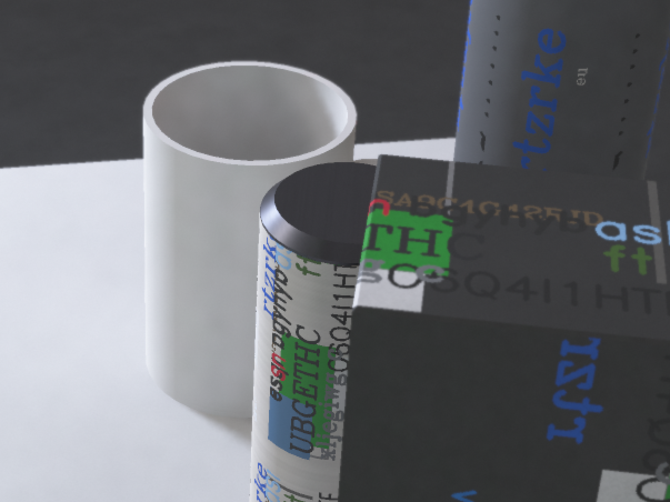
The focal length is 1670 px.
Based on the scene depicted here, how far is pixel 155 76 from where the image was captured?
2197 mm

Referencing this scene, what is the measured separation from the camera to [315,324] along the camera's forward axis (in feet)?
1.58

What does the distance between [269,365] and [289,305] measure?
1.08 inches

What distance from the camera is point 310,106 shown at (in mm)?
614

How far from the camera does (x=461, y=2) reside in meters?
2.44

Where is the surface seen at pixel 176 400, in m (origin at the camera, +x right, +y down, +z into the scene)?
(-0.059, 0.056, 0.619)

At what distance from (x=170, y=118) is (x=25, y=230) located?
13.2cm

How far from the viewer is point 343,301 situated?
476 millimetres

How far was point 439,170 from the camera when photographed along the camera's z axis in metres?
0.36

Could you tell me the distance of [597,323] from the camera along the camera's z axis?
1.039 feet

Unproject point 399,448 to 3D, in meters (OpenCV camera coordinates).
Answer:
(0.013, 0.039, 0.334)

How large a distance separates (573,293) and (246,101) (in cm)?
31.3

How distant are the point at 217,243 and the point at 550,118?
13.6 cm

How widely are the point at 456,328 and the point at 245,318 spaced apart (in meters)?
0.28

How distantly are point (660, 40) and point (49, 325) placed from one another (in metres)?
0.26

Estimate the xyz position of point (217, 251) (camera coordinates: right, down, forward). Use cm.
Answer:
(-4.1, 0.0, 57.3)

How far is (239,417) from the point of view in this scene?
61.3 cm

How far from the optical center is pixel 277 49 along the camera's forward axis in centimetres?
228.0
